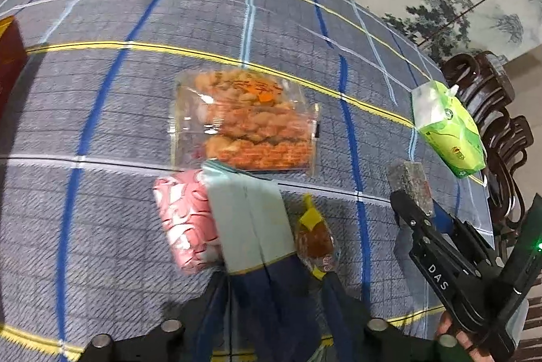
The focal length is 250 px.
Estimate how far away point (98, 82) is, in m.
0.125
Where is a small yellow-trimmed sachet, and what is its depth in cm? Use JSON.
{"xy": [315, 239], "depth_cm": 14.8}
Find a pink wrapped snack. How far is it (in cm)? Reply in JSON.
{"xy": [184, 218], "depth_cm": 11.5}
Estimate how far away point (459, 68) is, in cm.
85.8
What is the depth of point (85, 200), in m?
0.111
